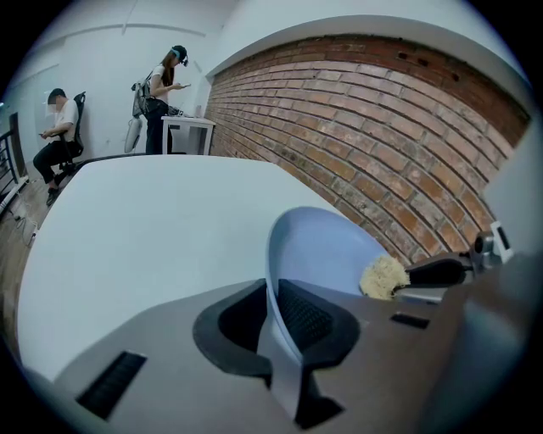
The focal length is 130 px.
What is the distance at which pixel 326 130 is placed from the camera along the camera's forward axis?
42.3cm

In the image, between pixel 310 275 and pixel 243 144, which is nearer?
pixel 310 275

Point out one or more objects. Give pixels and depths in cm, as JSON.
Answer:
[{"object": "plate", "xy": [327, 246], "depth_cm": 18.3}]

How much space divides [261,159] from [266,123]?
222 millimetres

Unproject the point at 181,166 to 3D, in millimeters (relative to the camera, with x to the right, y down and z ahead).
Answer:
(-192, -109, 234)

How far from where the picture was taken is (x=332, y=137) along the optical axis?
41.4cm

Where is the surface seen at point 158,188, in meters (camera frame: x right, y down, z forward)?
(-0.175, -0.045, 0.161)

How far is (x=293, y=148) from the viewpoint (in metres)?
0.56

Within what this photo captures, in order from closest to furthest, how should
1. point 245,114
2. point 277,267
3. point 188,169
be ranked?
point 277,267 → point 188,169 → point 245,114

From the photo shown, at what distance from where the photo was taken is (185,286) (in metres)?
0.09

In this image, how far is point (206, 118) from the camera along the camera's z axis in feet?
5.05

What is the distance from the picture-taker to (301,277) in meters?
0.14

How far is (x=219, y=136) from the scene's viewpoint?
3.952 ft

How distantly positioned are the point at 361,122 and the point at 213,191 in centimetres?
50.7

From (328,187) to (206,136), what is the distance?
1.59 meters

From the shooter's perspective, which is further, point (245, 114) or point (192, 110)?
point (192, 110)

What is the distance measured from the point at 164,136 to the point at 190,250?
1653 mm

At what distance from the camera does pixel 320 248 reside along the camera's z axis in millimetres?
173
